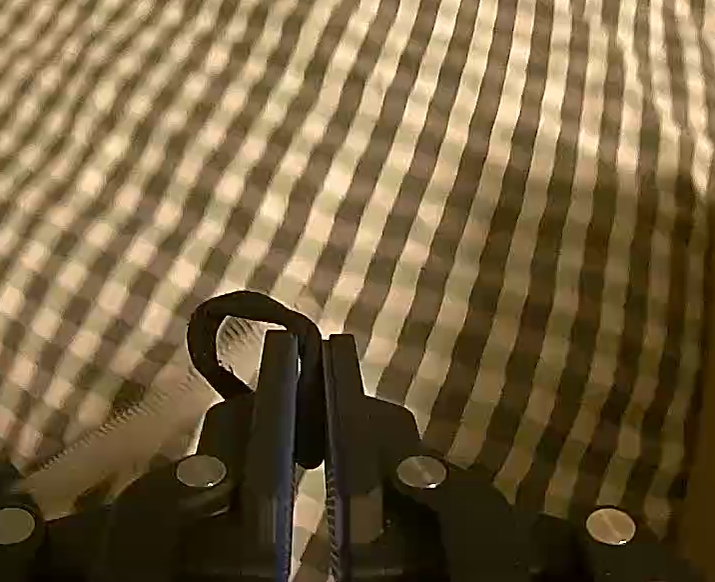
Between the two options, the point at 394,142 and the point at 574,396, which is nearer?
the point at 574,396

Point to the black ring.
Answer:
[242, 333]

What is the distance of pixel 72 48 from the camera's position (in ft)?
0.837

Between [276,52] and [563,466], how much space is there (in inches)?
7.98

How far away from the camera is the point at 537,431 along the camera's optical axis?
0.191m

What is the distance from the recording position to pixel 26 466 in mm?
178

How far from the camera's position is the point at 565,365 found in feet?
0.655

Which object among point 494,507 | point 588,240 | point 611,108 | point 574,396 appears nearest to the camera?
point 494,507

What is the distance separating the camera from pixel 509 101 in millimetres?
248

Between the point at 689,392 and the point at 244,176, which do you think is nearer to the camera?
the point at 689,392

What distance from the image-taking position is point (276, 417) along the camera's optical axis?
96mm

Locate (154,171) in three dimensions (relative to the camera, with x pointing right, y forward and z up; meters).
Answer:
(-0.079, 0.229, 0.045)

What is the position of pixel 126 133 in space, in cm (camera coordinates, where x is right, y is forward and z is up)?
(-9.5, 23.6, 6.3)

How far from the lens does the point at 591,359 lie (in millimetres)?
201

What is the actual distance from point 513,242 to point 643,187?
6.5cm

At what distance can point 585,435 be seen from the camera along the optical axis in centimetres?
19.1

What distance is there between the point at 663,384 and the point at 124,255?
0.651 ft

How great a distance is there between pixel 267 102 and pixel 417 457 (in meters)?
0.190
